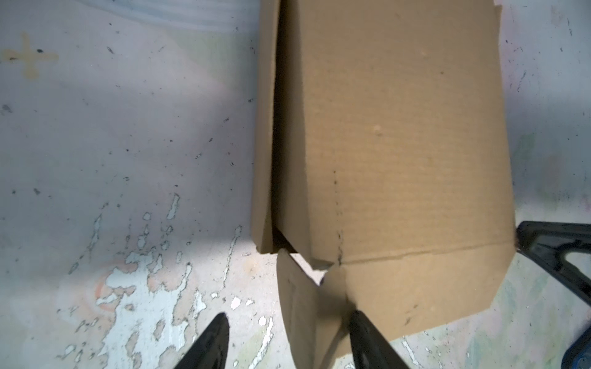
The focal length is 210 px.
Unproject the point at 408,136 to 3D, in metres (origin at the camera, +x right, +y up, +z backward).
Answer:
(0.063, 0.031, -0.107)

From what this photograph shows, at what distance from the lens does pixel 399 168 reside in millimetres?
103

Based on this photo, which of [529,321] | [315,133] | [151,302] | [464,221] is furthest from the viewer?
[529,321]

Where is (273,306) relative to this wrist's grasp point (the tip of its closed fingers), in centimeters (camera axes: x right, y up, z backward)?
(-1.0, -2.5, -6.9)

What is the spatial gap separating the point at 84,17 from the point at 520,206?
43.7cm

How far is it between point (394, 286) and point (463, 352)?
22.8 cm

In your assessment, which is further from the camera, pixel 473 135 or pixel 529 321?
pixel 529 321

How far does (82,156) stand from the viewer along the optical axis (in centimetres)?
12.6

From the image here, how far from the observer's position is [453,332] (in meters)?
0.223

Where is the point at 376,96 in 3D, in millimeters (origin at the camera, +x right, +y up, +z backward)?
(45, 49, -103)

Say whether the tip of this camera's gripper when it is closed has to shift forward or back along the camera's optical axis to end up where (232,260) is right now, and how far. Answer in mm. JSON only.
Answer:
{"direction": "forward", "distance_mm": 59}

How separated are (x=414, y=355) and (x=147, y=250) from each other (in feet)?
0.845

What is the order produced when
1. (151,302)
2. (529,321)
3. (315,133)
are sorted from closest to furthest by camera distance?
(315,133) → (151,302) → (529,321)

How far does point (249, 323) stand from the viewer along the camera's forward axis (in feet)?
0.517

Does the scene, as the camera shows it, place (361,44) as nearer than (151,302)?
Yes

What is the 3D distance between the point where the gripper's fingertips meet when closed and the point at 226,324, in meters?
0.026

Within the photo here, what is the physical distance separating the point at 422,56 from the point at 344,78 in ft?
0.189

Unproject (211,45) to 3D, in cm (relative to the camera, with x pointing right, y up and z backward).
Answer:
(-5.4, 10.2, -14.5)

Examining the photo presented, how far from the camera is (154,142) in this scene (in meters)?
0.137

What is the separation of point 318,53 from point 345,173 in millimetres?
53

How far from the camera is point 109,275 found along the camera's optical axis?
0.132 meters

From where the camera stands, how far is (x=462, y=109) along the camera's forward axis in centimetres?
12.4

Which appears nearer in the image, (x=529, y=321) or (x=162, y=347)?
(x=162, y=347)

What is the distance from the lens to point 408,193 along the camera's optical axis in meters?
0.103

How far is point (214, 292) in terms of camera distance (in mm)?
150

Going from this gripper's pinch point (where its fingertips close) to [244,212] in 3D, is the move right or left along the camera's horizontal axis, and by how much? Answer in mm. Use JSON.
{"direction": "left", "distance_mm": 32}

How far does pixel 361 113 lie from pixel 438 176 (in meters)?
0.055
